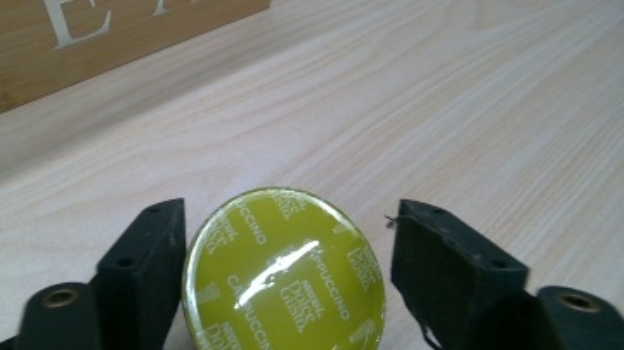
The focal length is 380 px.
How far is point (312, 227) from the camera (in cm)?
8.6
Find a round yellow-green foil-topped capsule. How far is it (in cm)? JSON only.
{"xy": [285, 300], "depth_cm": 7.9}
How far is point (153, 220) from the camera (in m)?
0.085
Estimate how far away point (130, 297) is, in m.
0.067
